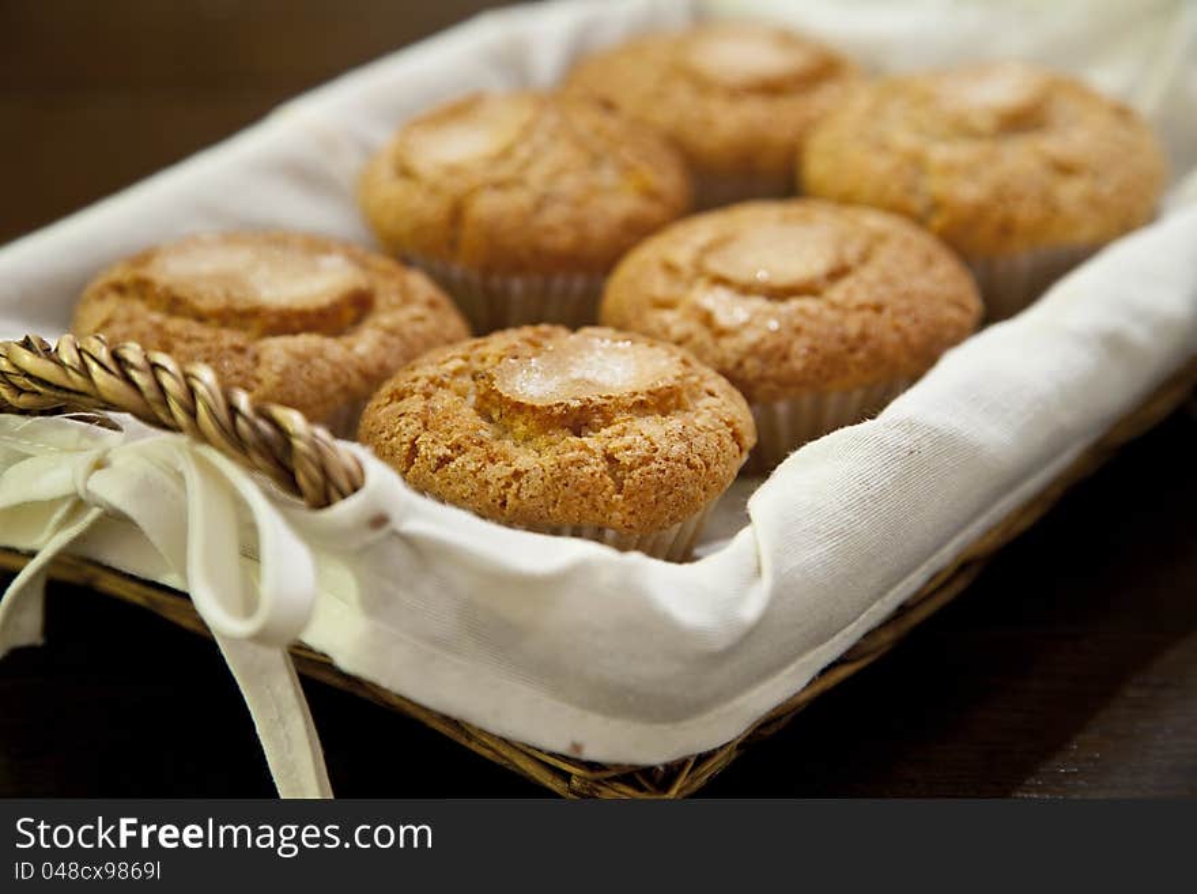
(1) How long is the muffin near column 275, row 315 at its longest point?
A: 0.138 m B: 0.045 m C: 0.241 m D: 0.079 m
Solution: D
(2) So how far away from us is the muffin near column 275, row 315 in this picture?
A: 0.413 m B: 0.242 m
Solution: A
